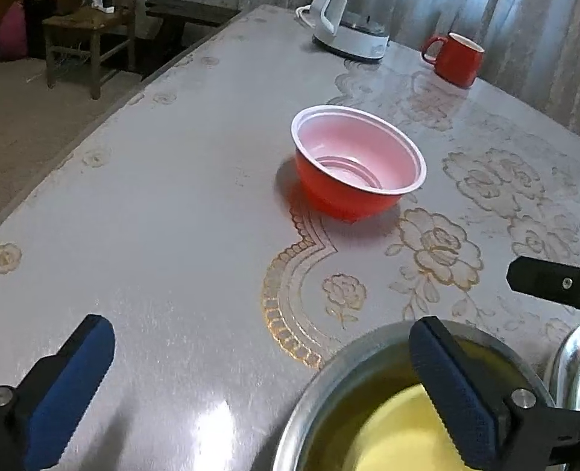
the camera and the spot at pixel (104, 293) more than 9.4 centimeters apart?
yes

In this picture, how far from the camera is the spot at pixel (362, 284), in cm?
approx. 26.1 centimeters

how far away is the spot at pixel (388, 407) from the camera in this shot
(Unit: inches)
approx. 6.3 inches

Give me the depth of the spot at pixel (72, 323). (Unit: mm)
approx. 186 millimeters

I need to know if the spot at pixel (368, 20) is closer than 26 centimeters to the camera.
no

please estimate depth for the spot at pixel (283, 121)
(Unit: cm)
approx. 38.1 centimeters

